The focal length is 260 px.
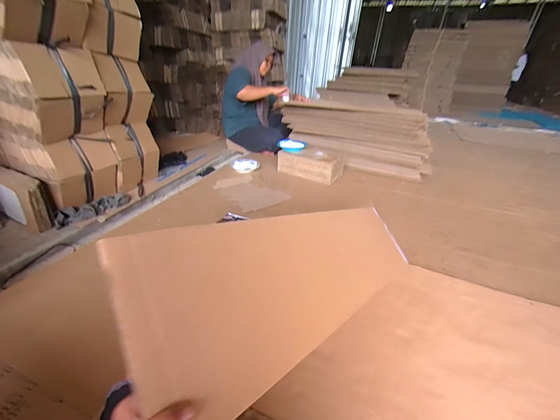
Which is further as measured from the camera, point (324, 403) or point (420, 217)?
point (420, 217)

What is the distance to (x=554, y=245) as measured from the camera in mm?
1162

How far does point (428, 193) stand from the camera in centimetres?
157.3

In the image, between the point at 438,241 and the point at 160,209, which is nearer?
the point at 438,241

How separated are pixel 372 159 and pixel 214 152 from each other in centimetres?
118.3

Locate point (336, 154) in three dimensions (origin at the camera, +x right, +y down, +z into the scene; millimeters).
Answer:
(406, -403, 1855)

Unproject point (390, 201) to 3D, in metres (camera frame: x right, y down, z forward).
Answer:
(0.619, -0.047, 1.444)

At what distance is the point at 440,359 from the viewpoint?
68.2 cm

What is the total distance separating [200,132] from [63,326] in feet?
6.312

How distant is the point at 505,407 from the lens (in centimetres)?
59.9

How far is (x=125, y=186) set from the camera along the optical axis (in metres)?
1.381

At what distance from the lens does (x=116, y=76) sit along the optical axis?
1.218 m

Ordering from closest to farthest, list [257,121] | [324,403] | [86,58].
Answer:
[324,403] → [86,58] → [257,121]

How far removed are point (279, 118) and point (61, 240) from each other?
1.561 metres

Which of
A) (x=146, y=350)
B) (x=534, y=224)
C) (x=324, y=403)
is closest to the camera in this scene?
(x=146, y=350)

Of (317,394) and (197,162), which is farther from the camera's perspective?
(197,162)

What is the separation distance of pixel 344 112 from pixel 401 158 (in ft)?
1.556

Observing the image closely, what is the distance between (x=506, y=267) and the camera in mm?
1035

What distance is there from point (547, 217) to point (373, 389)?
146.5 centimetres

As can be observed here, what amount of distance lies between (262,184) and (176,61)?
157.9 cm

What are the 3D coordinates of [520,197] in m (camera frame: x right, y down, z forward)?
(1.456, -0.078, 1.557)

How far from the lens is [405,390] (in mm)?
617

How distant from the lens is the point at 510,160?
6.821 ft
